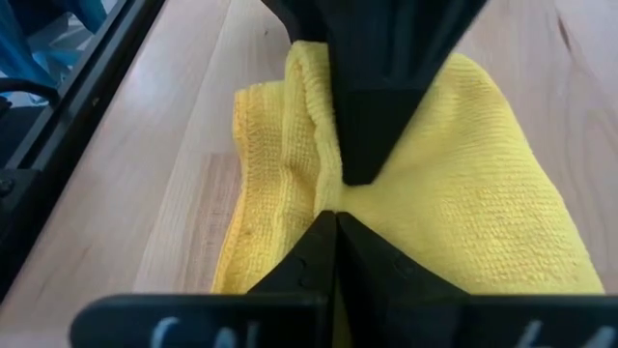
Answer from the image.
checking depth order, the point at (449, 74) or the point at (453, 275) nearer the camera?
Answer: The point at (453, 275) is the nearer one.
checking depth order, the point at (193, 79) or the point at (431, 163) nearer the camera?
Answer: The point at (431, 163) is the nearer one.
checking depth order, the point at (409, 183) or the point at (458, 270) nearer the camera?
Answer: The point at (458, 270) is the nearer one.
